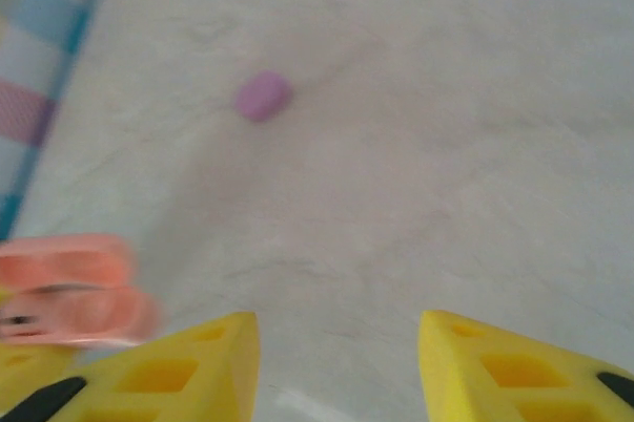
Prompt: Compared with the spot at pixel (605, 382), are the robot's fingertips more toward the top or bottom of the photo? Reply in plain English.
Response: The robot's fingertips are closer to the top edge than the spot at pixel (605, 382).

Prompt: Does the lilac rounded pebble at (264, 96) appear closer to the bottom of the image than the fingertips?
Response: No.

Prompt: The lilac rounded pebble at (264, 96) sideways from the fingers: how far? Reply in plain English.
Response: The side offset from the fingertips to the lilac rounded pebble at (264, 96) works out to 72 mm left.

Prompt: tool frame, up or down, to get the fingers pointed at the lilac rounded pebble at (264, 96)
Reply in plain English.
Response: To aim directly at the lilac rounded pebble at (264, 96), the end effector must shift, in its own frame, down.

